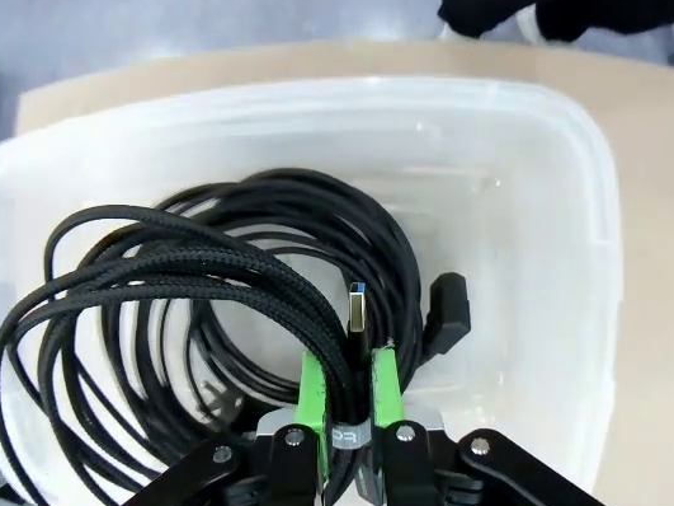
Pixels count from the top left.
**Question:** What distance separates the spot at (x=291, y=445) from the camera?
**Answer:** 10.0 cm

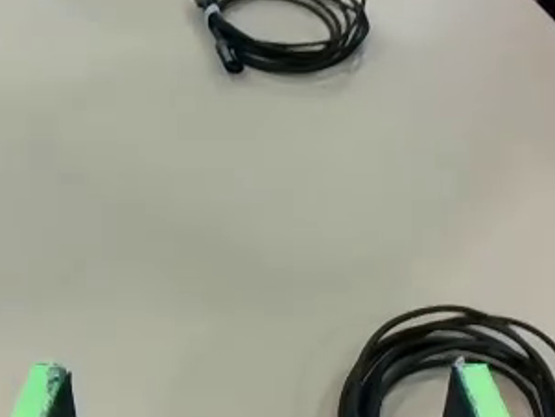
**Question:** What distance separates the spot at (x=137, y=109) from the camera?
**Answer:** 51.4 cm

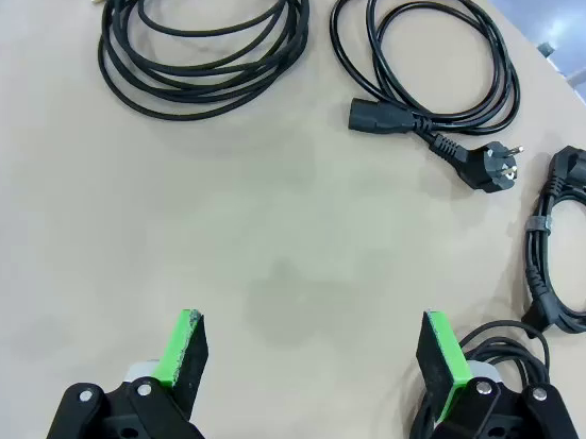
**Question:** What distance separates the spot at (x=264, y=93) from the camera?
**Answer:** 26.6 cm

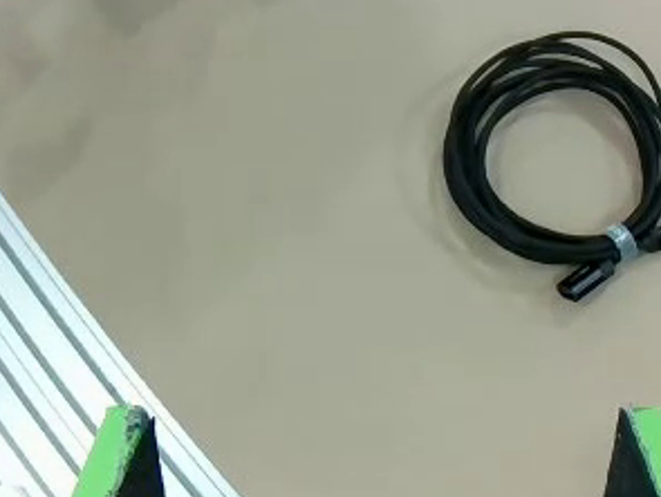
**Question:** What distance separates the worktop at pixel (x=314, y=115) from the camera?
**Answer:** 47.6 cm

